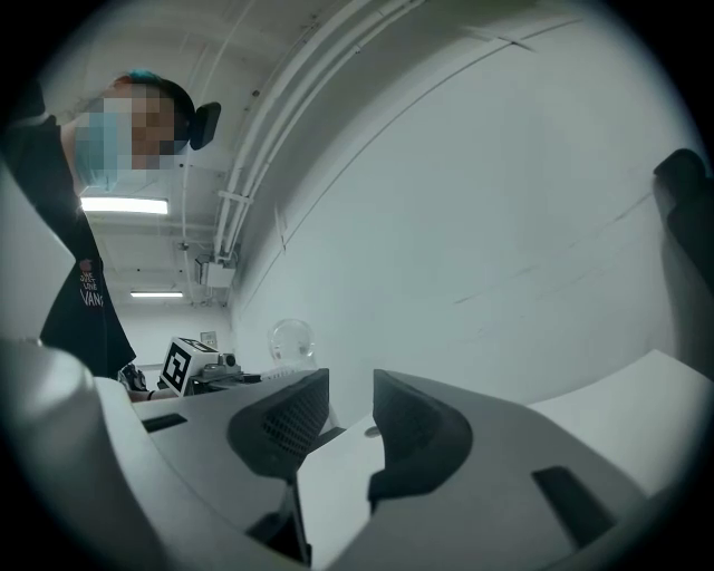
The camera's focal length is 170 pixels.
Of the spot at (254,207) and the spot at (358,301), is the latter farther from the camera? No
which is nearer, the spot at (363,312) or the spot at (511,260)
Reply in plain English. The spot at (511,260), I think.
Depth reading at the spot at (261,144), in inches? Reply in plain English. 44.6 inches.
